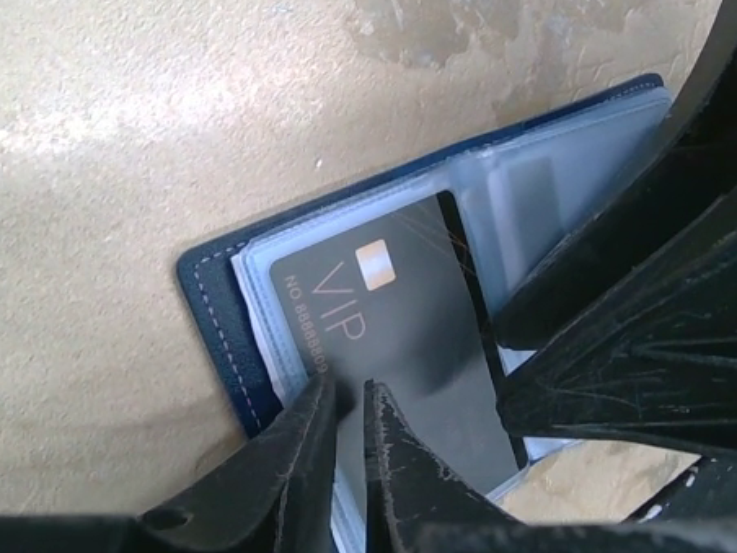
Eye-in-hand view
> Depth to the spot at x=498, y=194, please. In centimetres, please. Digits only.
17.1
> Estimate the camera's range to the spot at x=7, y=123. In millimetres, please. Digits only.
122
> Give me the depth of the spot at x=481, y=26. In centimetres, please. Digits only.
17.7
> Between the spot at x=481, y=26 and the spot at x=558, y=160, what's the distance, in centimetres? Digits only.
4.3
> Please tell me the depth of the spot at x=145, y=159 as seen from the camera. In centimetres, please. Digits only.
13.5
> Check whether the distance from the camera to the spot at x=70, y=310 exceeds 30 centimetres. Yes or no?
no
